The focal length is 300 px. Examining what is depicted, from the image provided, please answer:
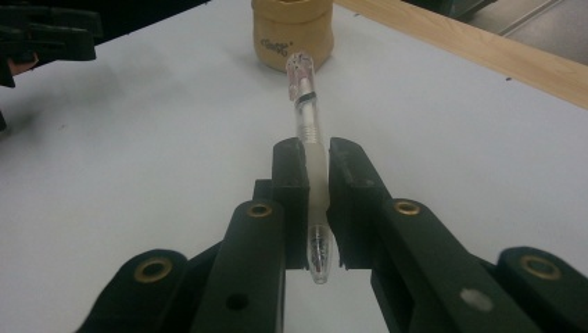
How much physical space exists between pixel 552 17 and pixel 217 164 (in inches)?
79.41

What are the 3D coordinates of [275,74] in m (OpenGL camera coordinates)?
(-0.020, 0.102, -0.334)

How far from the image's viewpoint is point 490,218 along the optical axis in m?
0.200

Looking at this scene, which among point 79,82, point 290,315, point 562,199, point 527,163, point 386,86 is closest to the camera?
point 290,315

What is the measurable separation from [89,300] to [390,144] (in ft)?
0.799

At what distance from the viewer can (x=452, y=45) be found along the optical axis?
368 millimetres

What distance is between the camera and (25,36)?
234 millimetres

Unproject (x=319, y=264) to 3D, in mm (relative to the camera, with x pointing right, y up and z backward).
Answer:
(8, -31, -94)

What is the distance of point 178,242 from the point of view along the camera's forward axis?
214 mm

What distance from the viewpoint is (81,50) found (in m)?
0.252

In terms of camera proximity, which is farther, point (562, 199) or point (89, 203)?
point (89, 203)

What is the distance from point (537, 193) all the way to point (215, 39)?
0.380 meters

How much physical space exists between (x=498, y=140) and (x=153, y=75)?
361 mm

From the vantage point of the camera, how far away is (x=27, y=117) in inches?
12.87

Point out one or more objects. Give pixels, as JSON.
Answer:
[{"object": "clear plastic pen", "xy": [309, 118]}]

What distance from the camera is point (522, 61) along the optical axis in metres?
0.332

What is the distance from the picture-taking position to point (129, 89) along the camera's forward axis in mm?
344

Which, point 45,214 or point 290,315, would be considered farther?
point 45,214
